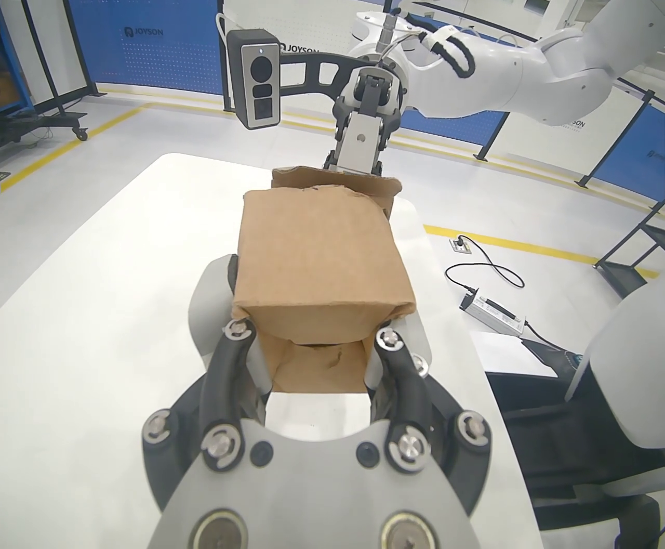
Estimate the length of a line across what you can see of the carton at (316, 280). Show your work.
Real span ~ 6.9 cm
Endpoints: (237, 274), (411, 289)
Apparent span = sqrt((411 - 237)**2 + (289 - 274)**2) = 175 px
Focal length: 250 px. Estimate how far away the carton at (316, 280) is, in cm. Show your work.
Distance from the camera = focal length * real span / apparent span = 250 * 6.9 / 175 = 9.9 cm
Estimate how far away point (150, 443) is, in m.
0.07
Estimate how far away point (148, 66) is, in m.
2.34
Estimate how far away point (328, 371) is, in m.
0.13
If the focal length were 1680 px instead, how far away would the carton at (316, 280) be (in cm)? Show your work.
Distance from the camera = focal length * real span / apparent span = 1680 * 6.9 / 175 = 66.2 cm
